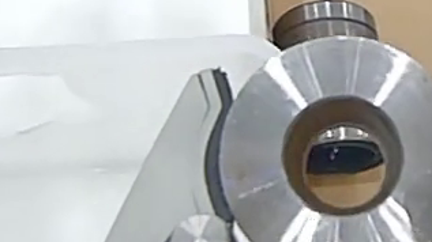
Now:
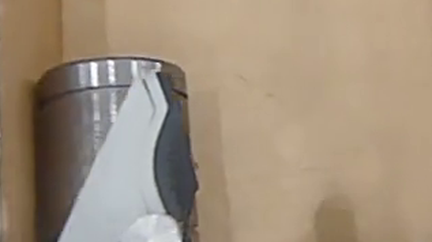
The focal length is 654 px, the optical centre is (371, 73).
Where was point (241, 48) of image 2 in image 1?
[401, 28]
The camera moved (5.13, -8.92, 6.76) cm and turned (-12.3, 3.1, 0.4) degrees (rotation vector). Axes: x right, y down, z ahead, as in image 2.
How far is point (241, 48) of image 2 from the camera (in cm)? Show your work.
In image 1: (401, 28)
Lens distortion: small
Corrected for the turn = (401, 28) rotated by (12.3, -3.1, -0.4) degrees = (365, -117)
Shift in y = -117 - 48 = -165 px
Pixels from centre = -117 - 73 = -190 px
Depth = (focal length × move down - pixels from centre × move ahead) / shift = (654 × (-8.92) - (-190) × 6.76) / (-165) = (-5833.68 - (-1284.4)) / (-165) = -4549.28 / (-165) = 27.6 cm
